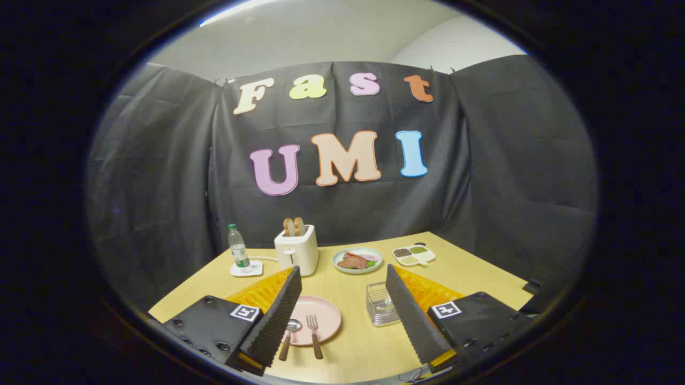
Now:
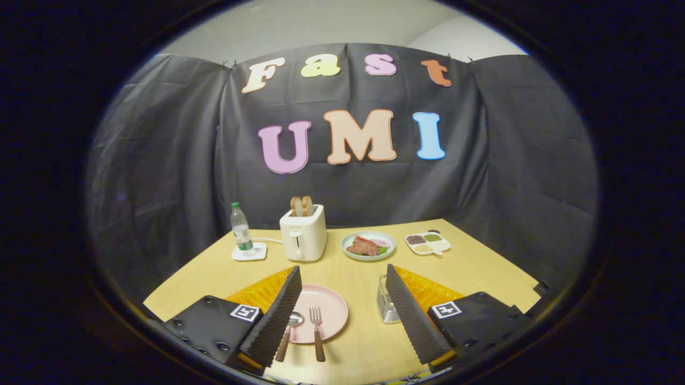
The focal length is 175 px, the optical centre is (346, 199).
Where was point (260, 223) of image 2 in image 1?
[255, 243]
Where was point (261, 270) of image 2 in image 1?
hidden
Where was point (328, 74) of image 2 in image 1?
[315, 95]
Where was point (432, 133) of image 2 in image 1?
[415, 151]
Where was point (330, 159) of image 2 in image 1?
[319, 181]
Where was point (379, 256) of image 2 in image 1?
[368, 269]
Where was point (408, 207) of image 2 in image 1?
[394, 223]
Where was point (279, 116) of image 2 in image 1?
[269, 140]
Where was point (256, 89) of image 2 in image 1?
[246, 111]
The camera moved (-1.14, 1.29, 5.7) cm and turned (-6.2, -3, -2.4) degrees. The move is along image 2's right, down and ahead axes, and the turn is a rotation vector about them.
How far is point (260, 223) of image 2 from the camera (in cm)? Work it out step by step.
Match in image 1: (255, 243)
Lens distortion: too large to triangulate
Depth by eye ≈ 92.7 cm
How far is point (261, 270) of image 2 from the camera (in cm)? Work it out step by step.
Match in image 1: hidden, so can't triangulate
Depth by eye ≈ 49.0 cm
